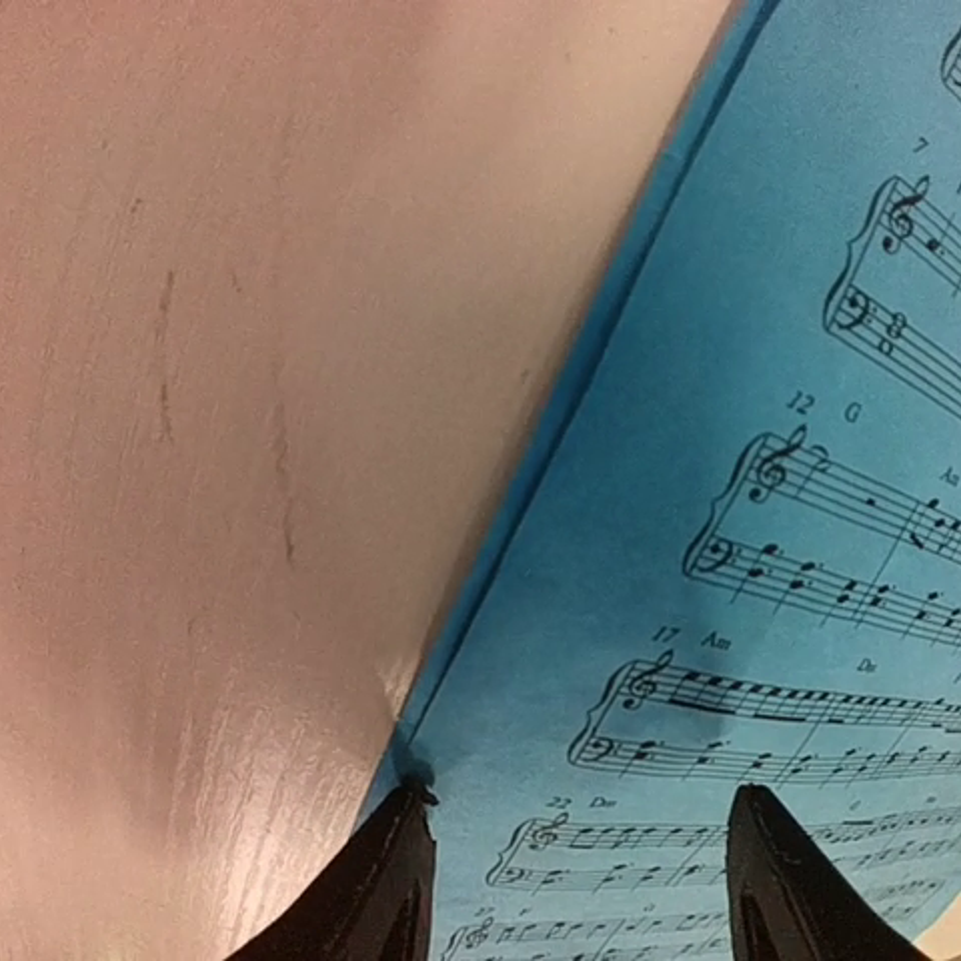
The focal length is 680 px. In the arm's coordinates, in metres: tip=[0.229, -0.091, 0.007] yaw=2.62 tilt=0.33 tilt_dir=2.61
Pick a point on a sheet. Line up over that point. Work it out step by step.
Sheet: pixel (925, 403)
Where the gripper would land: (570, 791)
Offset right in the image ≈ 0.053 m
Offset up in the image ≈ 0.059 m
Image right, in the arm's axes = (cos(yaw), sin(yaw)) = (cos(2.62), sin(2.62)) = (-0.867, 0.498)
Image up, in the arm's axes = (-sin(yaw), cos(yaw)) = (-0.498, -0.867)
Move = offset right × image right + offset up × image up = 0.053 × (-0.867, 0.498) + 0.059 × (-0.498, -0.867) = (-0.075, -0.025) m
Goal = tip + move = (0.229, -0.091) + (-0.075, -0.025) = (0.154, -0.116) m
Distance to move = √((-0.075)² + (-0.025)²) = 0.079 m
Already lined up (within 0.02 m)? 0.079 ≥ 0.02, so no
